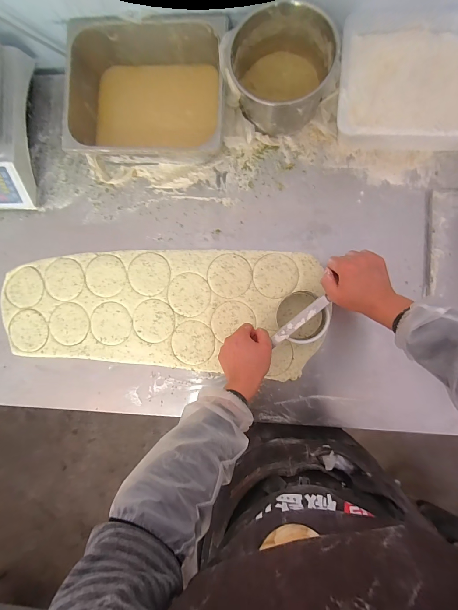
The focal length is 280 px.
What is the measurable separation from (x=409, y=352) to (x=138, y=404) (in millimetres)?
556

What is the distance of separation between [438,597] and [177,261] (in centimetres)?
58.7

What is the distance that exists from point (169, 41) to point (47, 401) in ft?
2.805

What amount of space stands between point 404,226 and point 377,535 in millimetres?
571

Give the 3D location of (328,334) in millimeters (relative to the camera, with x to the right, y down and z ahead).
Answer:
(266, 79, 747)

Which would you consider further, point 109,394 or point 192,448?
point 109,394

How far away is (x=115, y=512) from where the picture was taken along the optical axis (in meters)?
0.307

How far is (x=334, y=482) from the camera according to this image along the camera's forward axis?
428 mm

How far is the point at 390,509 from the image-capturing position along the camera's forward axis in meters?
0.400

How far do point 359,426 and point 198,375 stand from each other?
1.222ft

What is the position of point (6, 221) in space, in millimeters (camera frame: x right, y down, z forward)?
(-549, -206, 691)

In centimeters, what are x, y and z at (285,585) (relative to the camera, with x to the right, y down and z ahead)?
(4.0, 20.0, 19.9)

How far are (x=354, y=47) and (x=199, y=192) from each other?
413 millimetres

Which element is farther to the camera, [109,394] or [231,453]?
[109,394]

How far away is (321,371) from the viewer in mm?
742

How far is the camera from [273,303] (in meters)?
0.607

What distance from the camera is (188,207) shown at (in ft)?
2.103

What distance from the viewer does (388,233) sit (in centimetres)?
60.3

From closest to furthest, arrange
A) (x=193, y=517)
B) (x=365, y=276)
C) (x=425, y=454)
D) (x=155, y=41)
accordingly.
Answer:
(x=193, y=517) → (x=365, y=276) → (x=155, y=41) → (x=425, y=454)

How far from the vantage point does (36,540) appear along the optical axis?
171.0cm

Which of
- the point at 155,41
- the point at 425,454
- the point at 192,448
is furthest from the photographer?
the point at 425,454

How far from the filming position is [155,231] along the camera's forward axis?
2.124ft

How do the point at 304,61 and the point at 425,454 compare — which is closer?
the point at 304,61
